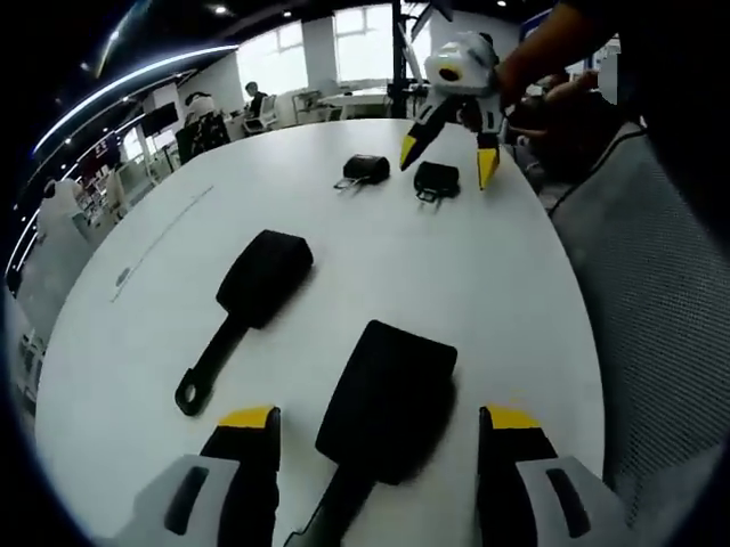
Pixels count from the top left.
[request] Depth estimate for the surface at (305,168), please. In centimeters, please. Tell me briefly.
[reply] The camera is 34.3 centimeters from the surface at (305,168).
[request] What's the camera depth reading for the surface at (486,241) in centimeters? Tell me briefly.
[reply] I'd say 20.3 centimeters.
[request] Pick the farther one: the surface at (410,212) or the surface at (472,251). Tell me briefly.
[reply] The surface at (410,212) is deeper.
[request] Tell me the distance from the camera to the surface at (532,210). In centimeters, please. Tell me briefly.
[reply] Somewhere near 23.7 centimeters.
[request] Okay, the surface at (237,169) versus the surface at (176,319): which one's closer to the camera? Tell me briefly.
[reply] It's the surface at (176,319).
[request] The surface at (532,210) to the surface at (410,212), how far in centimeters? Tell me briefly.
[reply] Roughly 15.5 centimeters.
